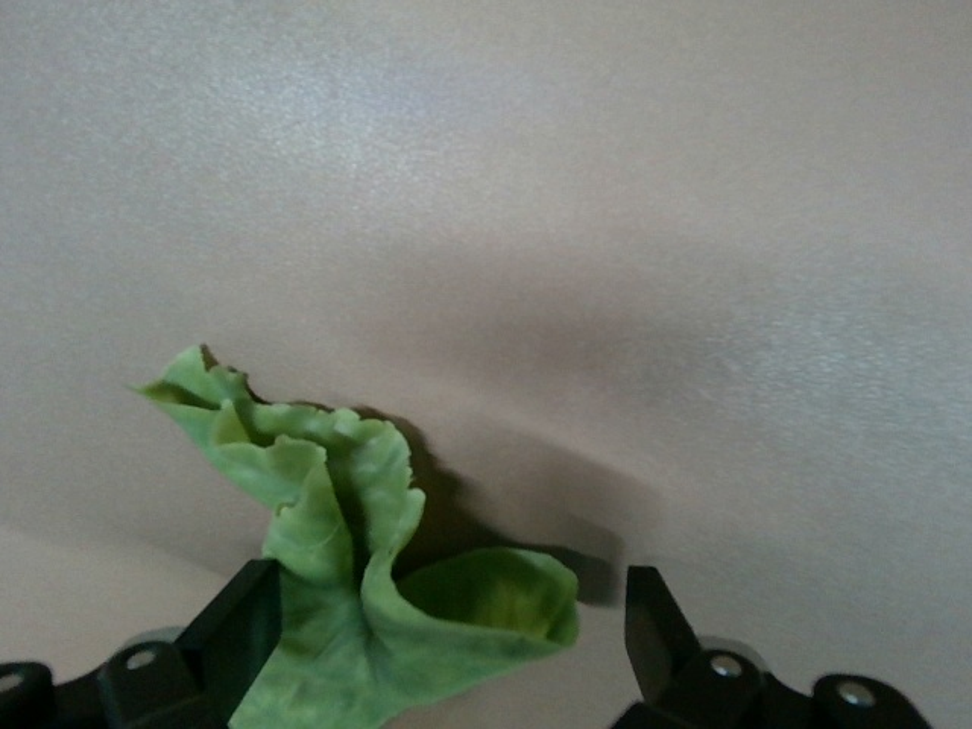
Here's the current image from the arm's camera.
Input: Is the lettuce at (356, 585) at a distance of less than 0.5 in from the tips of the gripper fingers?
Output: no
